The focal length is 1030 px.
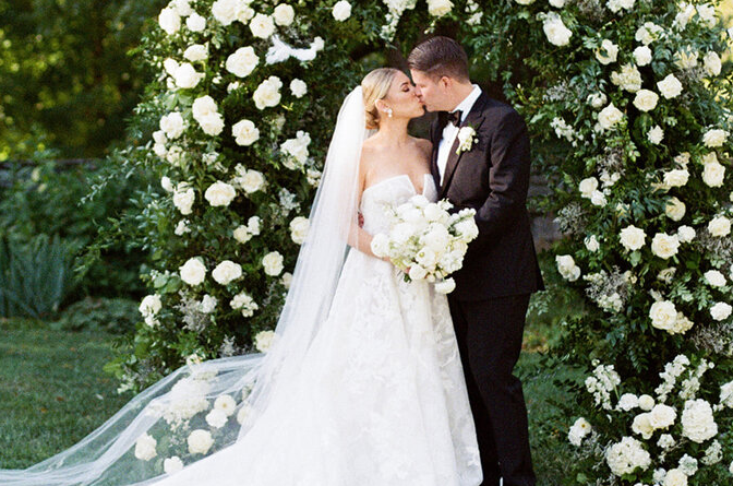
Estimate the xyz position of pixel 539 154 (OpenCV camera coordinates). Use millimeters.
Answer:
(931, -480, 5628)

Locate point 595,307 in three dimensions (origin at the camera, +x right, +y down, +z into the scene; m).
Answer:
(1.16, 0.32, 5.36)

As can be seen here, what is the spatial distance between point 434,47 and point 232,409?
6.61ft

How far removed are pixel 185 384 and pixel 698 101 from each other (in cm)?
289

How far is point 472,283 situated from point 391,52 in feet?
9.07

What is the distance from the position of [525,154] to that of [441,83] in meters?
0.53

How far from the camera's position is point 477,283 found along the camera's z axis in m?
4.85

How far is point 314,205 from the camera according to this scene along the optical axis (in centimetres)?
503

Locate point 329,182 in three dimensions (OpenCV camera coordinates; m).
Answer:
(-0.18, -0.29, 4.97)

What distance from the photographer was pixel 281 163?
17.7 ft

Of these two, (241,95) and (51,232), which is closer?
(241,95)

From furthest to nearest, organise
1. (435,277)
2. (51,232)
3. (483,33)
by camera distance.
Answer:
1. (51,232)
2. (483,33)
3. (435,277)

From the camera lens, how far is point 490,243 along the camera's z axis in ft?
15.8

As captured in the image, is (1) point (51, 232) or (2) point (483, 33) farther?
(1) point (51, 232)

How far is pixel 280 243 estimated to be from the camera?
5575 mm

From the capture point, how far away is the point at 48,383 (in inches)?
304

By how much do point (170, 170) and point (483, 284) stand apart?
1815 millimetres

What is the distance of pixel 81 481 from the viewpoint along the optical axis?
5.09 m

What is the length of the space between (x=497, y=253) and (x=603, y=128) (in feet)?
2.80

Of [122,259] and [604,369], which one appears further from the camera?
[122,259]

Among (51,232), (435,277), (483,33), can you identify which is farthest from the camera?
(51,232)

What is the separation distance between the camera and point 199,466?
4832 millimetres

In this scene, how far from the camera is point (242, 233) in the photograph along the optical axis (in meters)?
5.38
